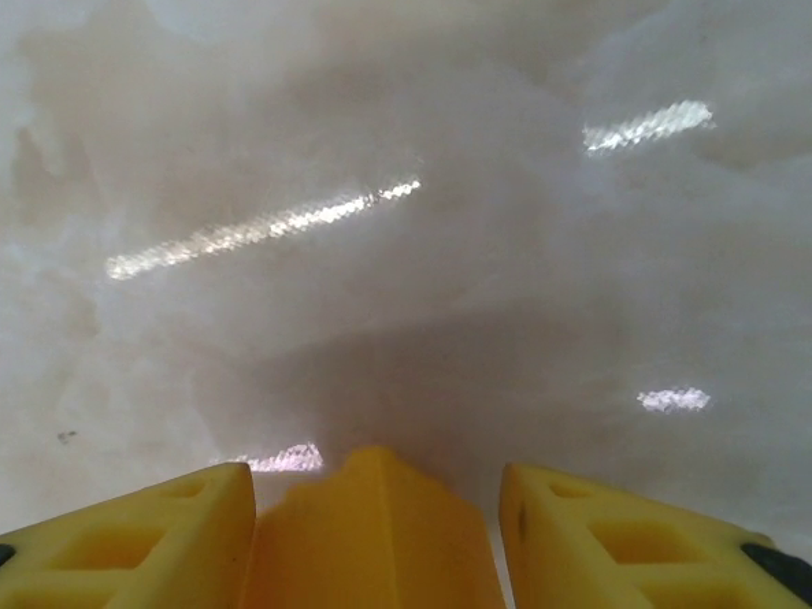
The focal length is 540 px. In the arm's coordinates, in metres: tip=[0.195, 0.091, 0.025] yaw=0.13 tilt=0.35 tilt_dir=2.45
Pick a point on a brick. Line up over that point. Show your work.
Brick: pixel (370, 539)
Spot straight below the gripper: (377, 489)
Error right in the image ≈ 0.002 m
Error up in the image ≈ 0.002 m
Image right, in the arm's axes = (cos(yaw), sin(yaw)) = (cos(0.13), sin(0.13)) = (0.992, 0.130)
Image up, in the arm's axes = (-sin(yaw), cos(yaw)) = (-0.130, 0.992)
Move = error right × image right + error up × image up = 0.002 × (0.992, 0.130) + 0.002 × (-0.130, 0.992) = (0.002, 0.002) m
Target = tip + move = (0.195, 0.091) + (0.002, 0.002) = (0.197, 0.093) m
Length of the move = √(0.002² + 0.002²) = 0.003 m
Already lined up (within 0.02 m)? 0.003 < 0.02, so yes
